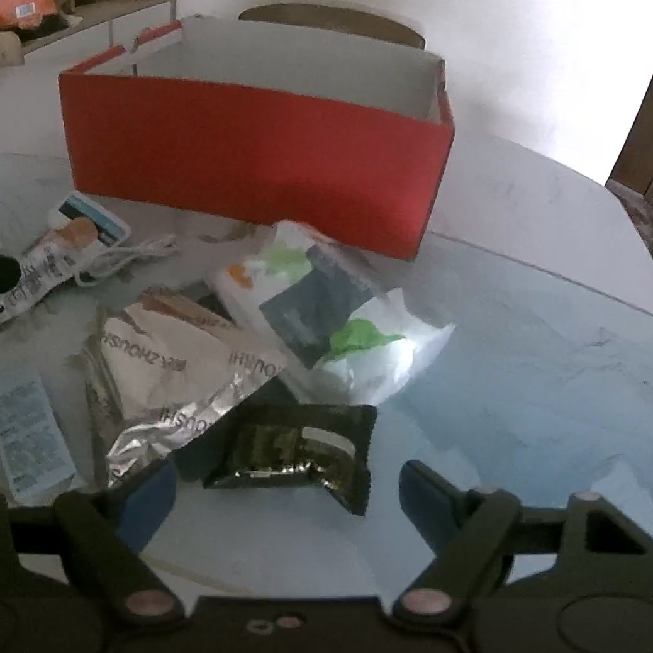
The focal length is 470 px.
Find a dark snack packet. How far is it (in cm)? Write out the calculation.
Location: (281, 446)
Edges: (232, 436), (367, 461)
Size in the image = √((367 - 232)² + (461 - 436)²) = 137 px
Physical size ≈ 6.0 cm
Distance = focal length · physical size / size in the image = 470 · 6.0 / 137 = 20.6 cm
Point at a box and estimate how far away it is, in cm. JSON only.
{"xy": [260, 122], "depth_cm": 26.7}
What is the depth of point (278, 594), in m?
0.183
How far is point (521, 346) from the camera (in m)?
0.284
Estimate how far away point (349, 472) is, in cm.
19.3
